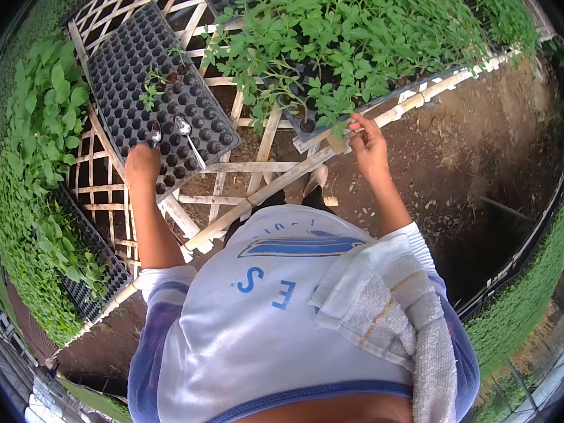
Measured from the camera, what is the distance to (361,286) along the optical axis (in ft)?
0.530

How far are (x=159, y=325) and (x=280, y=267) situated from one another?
0.187 meters

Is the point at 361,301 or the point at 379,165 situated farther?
the point at 379,165

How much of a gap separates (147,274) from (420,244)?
51.8 centimetres

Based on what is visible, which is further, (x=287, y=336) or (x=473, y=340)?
(x=473, y=340)

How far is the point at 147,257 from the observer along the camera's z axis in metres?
0.337

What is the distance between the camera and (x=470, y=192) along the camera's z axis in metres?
1.549

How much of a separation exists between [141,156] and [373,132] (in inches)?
17.58

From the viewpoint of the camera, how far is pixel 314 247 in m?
0.215

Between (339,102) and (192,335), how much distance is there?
1.237 feet

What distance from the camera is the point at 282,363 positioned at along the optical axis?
137mm

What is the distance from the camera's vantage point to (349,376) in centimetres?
12.7

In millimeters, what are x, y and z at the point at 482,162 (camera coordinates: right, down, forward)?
(1991, -482, 1412)

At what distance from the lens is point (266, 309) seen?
6.49 inches

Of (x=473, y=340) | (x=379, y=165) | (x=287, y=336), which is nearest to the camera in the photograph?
(x=287, y=336)

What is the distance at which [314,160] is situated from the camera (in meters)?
0.521

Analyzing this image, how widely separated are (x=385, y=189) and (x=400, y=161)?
4.218 feet

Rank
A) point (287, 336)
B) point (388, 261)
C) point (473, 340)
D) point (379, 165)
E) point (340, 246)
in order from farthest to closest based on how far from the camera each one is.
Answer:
point (473, 340) > point (379, 165) > point (340, 246) > point (388, 261) > point (287, 336)

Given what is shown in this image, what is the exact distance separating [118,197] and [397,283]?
0.795m

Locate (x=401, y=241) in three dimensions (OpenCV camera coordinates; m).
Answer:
(0.118, 0.030, 0.191)

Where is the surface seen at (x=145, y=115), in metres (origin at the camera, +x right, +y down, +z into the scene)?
(-0.364, -0.252, 0.452)

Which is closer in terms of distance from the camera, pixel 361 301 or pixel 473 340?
pixel 361 301

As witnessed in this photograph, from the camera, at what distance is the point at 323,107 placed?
1.152ft
